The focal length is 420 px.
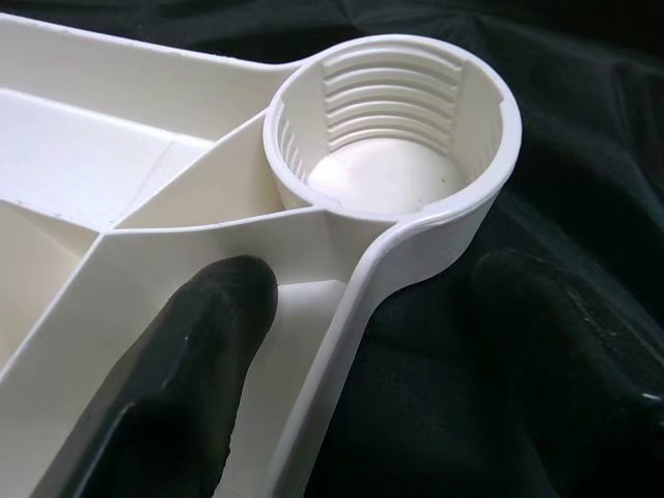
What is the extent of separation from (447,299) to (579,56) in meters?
0.09

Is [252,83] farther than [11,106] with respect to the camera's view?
No

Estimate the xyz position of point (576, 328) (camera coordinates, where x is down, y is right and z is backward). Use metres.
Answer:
(0.013, 0.037, -0.064)

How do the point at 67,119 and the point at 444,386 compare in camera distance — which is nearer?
the point at 444,386

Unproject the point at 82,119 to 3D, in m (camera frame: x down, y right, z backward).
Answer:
(-0.044, -0.091, -0.149)

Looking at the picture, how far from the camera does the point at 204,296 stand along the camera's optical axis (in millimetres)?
72

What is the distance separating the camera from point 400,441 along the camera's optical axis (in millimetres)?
89

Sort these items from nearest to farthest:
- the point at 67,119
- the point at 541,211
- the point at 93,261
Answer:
the point at 93,261
the point at 541,211
the point at 67,119

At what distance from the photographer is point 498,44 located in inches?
5.36

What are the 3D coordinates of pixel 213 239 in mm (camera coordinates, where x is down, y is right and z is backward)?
(-1, -26, -88)

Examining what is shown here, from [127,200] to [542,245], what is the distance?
0.12 m

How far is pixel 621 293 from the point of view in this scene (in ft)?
0.32

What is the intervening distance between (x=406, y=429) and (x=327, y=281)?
41mm

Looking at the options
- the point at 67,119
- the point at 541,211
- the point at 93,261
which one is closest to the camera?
the point at 93,261

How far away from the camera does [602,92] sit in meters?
0.12

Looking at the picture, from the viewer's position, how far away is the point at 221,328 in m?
0.07

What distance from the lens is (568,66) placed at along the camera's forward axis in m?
0.13

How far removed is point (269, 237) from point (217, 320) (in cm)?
2.8

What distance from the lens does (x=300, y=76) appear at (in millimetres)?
104

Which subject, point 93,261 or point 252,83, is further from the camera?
point 252,83

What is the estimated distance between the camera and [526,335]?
7.1 cm

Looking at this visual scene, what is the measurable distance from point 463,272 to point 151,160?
0.316ft
